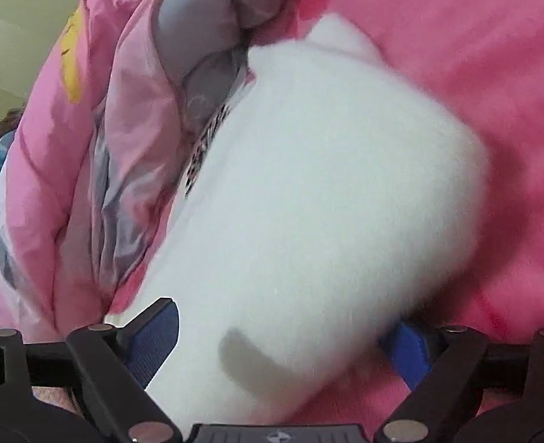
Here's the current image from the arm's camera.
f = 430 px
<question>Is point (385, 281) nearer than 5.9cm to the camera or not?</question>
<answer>No.</answer>
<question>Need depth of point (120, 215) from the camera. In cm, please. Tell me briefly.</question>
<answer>About 62.1cm from the camera.</answer>
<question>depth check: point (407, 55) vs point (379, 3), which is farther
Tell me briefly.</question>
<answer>Point (379, 3), I'd say.</answer>
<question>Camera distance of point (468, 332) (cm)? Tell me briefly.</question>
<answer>Roughly 9.0cm.</answer>
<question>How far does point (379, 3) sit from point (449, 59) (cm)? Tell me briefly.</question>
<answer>Close to 13.2cm.</answer>
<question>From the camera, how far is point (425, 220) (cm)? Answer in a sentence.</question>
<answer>Its depth is about 10.9cm.</answer>
